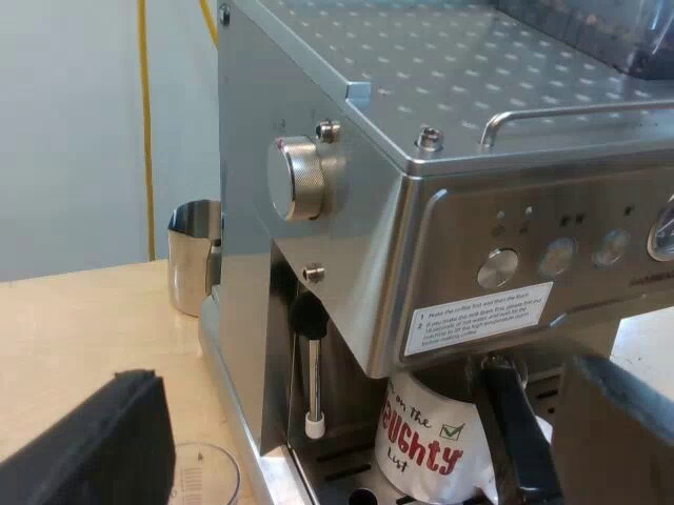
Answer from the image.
Could you check which is nearer to the camera, the steam wand @ (x=312, y=379) or the steel milk jug @ (x=195, y=253)? Reply in plain English.
=> Of the steam wand @ (x=312, y=379) and the steel milk jug @ (x=195, y=253), the camera is closer to the steam wand.
The white mug @ (x=427, y=447) and the steel milk jug @ (x=195, y=253): distance? Reply in plain English.
=> A straight line from the white mug @ (x=427, y=447) to the steel milk jug @ (x=195, y=253) would be 29.3 centimeters long.
is the white mug @ (x=427, y=447) behind the espresso machine @ (x=453, y=210) depth-wise
Yes or no?
=> yes
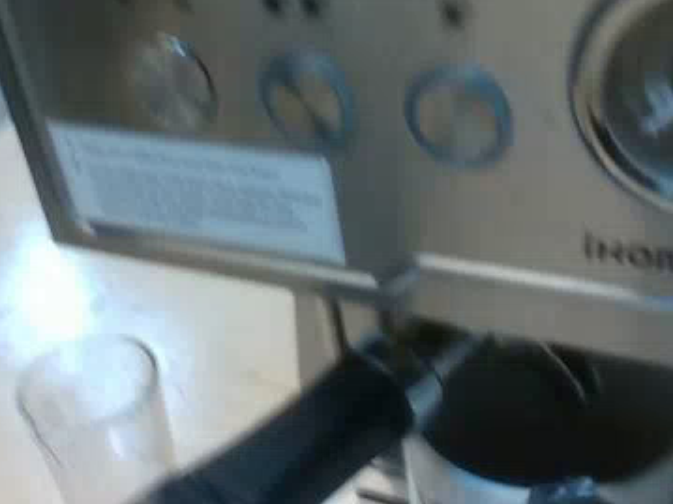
Could you check which is nearer to the camera, the spot at pixel (x=299, y=64) or the spot at pixel (x=604, y=443)? Reply in plain English.
=> Of the spot at pixel (x=299, y=64) and the spot at pixel (x=604, y=443), the camera is closer to the spot at pixel (x=299, y=64).
The spot at pixel (x=267, y=484) and the spot at pixel (x=299, y=64): distance? Reply in plain English.
=> A straight line from the spot at pixel (x=267, y=484) to the spot at pixel (x=299, y=64) would be 9.0 centimeters long.
is the spot at pixel (x=143, y=334) behind the spot at pixel (x=334, y=398) depth-wise
Yes or no?
=> yes
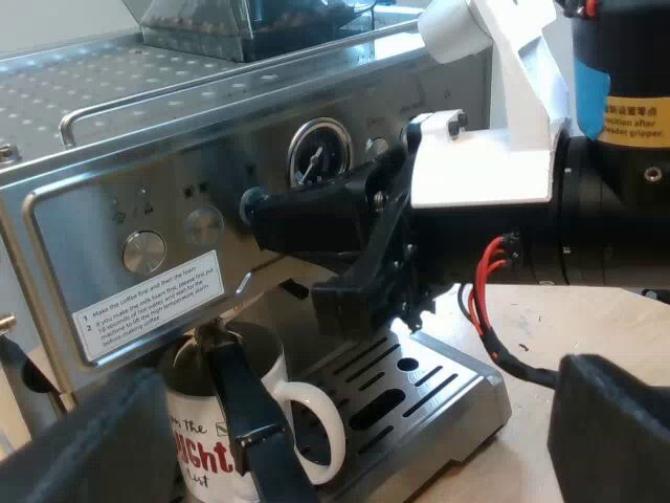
Could you check which is nearer to the camera, the dark holder handle @ (x=245, y=419) or the desk @ (x=598, y=325)? Reply in plain English.
=> Of the dark holder handle @ (x=245, y=419) and the desk @ (x=598, y=325), the camera is closer to the dark holder handle.
The dark holder handle @ (x=245, y=419) and the desk @ (x=598, y=325): distance? Reply in plain English.
=> A straight line from the dark holder handle @ (x=245, y=419) to the desk @ (x=598, y=325) would be 48.2 centimeters long.
is the spot at pixel (x=45, y=358) behind the mug @ (x=194, y=429) depth-wise
Yes or no?
=> no
